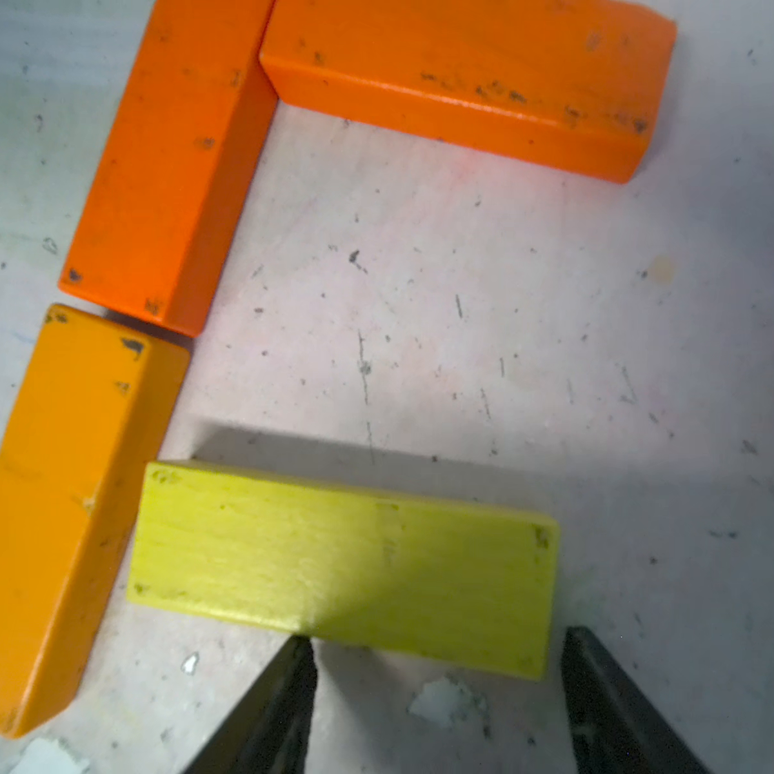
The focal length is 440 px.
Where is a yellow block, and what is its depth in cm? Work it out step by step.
Location: (423, 576)
Opposite edges: (137, 531), (551, 598)
Size in pixels = sqrt((551 - 137)**2 + (598 - 531)**2) = 419 px
Physical size ~ 8.5 cm
Distance from the camera = focal length * physical size / size in pixels = 440 * 8.5 / 419 = 8.9 cm
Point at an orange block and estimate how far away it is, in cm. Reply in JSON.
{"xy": [19, 616], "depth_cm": 9.7}
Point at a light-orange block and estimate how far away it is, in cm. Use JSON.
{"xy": [152, 240], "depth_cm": 9.9}
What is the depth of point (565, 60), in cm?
9.3
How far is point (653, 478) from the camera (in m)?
0.10
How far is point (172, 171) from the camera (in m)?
0.10
